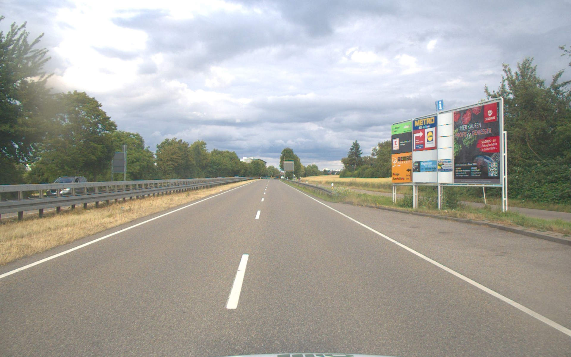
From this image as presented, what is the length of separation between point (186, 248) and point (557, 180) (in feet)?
67.6

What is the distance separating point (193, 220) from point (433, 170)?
10441 mm

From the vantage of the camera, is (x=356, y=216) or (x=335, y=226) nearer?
(x=335, y=226)

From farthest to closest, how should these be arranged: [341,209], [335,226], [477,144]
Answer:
[341,209]
[477,144]
[335,226]

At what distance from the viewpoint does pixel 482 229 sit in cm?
1398

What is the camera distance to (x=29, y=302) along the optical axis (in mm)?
5802

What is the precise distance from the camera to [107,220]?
48.5 ft

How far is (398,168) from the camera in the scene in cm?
2331

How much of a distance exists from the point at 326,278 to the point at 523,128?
24034 millimetres

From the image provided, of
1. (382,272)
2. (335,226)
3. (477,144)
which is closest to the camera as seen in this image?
(382,272)

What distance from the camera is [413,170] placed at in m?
22.2

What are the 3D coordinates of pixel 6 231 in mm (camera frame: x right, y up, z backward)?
(-6963, -1306, -11781)

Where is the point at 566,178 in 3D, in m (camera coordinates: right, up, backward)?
(13.39, -0.13, -23.30)

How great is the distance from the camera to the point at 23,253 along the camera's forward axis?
8996mm

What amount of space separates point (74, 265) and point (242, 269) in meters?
2.97

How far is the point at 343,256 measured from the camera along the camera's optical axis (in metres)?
9.40

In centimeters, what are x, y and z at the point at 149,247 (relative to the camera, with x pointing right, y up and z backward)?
(-304, -147, -1035)

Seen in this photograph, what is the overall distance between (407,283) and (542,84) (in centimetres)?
2457

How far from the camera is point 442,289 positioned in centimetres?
674

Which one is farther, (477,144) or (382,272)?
(477,144)

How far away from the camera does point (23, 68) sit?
3219 cm

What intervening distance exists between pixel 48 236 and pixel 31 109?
83.2 feet

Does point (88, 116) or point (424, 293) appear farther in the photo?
point (88, 116)
